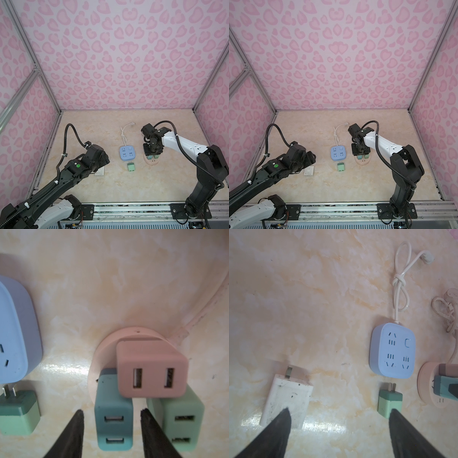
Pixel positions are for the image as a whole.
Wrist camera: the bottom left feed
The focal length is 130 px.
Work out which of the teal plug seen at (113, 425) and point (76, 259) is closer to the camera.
The teal plug seen at (113, 425) is the nearer one.
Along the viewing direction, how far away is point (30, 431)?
That's 15.5 cm.
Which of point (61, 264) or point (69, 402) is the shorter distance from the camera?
I'd say point (61, 264).
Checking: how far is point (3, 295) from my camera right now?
That's 10.4 cm.
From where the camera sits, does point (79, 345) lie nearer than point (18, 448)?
yes
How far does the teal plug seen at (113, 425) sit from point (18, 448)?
Looks like 21.4 cm.
